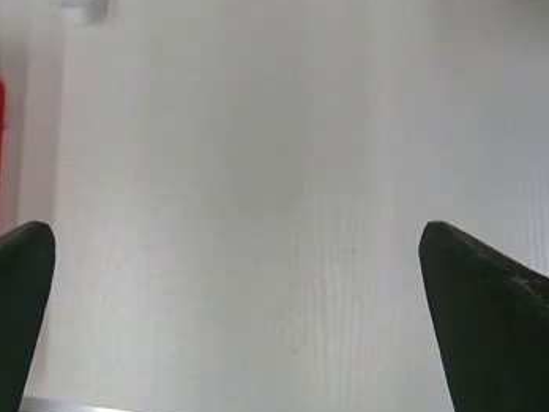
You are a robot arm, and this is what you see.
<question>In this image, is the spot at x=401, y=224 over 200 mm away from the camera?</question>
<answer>yes</answer>
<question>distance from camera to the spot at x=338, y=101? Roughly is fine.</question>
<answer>450 mm</answer>
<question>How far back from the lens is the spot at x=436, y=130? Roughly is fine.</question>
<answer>432 mm</answer>
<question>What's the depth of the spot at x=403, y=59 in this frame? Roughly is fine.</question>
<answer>438 mm</answer>
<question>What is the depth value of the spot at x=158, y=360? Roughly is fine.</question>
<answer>481 mm</answer>
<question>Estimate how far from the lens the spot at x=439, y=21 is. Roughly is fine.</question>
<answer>432 mm</answer>
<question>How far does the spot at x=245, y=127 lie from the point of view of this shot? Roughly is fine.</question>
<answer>467 mm</answer>
